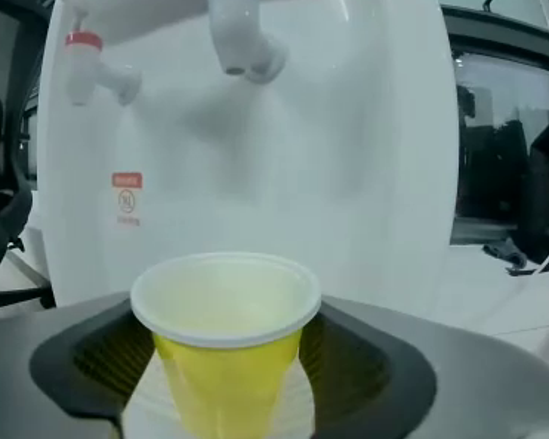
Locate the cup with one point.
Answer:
[227,351]

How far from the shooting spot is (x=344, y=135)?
0.109 m

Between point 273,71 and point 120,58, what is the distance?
124 millimetres

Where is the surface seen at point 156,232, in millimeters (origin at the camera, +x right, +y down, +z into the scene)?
(-84, 11, 146)

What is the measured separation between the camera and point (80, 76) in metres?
0.086

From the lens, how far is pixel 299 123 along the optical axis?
11.3cm

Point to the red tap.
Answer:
(92, 64)

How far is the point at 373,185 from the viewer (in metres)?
0.112

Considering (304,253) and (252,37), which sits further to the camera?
(304,253)

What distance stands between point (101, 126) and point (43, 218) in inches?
3.85

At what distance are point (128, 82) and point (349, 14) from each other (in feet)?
0.504

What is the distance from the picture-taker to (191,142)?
0.126 m

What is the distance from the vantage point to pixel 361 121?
0.344 feet

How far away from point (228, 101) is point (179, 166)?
5.1 centimetres

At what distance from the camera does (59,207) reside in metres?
0.136

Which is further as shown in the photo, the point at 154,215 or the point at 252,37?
the point at 154,215

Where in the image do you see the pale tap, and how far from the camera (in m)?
(237,9), 0.065 m

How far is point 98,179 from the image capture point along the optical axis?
145mm

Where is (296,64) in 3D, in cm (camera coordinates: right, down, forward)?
(1.5, -8.2, 10.5)

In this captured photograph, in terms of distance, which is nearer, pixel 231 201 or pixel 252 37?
pixel 252 37
